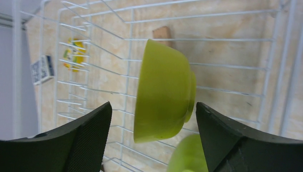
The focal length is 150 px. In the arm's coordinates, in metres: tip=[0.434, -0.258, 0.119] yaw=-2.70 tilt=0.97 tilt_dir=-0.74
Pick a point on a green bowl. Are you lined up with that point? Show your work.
Green bowl: pixel (162, 90)
Where the gripper would land if lowered vertically: (154, 106)
Error right in the picture ≈ 0.018 m
Error up in the picture ≈ 0.016 m
Picture right, in the arm's axes = (cos(yaw), sin(yaw)) = (cos(-2.70), sin(-2.70)) = (-0.904, -0.427)
Picture up, in the arm's axes = (-sin(yaw), cos(yaw)) = (0.427, -0.904)
Move = error right × picture right + error up × picture up = 0.018 × (-0.904, -0.427) + 0.016 × (0.427, -0.904) = (-0.009, -0.022) m
Target = tip + move = (0.434, -0.258) + (-0.009, -0.022) = (0.425, -0.280) m
Length of the move = √((-0.009)² + (-0.022)²) = 0.024 m
Lined up (within 0.02 m)? 0.024 ≥ 0.02, so no
